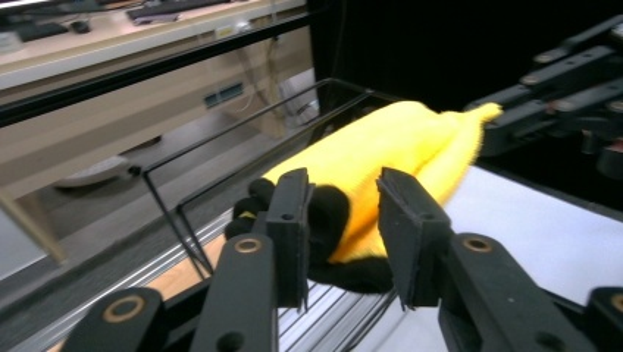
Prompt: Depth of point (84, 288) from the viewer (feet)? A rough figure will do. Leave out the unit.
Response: 4

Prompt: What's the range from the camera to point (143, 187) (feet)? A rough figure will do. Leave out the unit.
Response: 5

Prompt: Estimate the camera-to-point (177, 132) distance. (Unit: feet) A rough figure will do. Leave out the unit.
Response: 7

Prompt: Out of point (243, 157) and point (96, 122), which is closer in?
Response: point (96, 122)

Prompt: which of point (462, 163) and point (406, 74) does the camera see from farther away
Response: point (406, 74)

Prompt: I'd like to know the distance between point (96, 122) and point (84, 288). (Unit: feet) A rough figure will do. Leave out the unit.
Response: 2

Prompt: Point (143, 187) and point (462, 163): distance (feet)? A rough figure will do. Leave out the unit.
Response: 6

